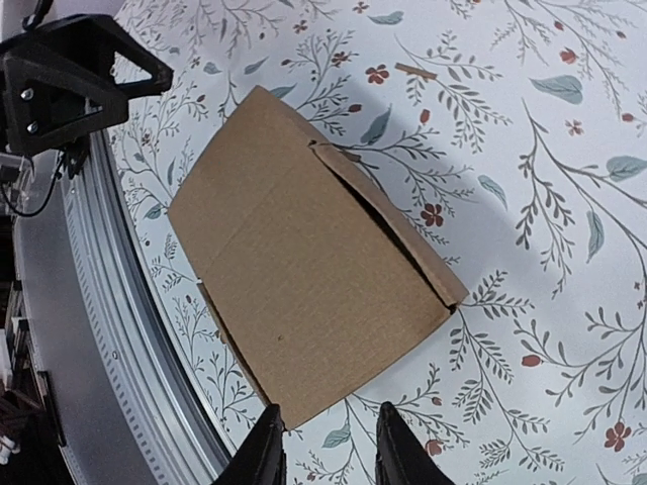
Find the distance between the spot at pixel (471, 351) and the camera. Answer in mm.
The depth is 177 millimeters.
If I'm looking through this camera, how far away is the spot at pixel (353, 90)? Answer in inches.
Maybe 8.8 inches.
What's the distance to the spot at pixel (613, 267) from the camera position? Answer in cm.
Its depth is about 14.1 centimeters.
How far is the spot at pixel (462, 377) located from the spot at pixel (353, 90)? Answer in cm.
About 19.8 centimeters.
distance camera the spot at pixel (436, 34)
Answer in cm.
That's 19.7 centimeters.
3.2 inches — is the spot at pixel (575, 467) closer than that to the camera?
Nope.
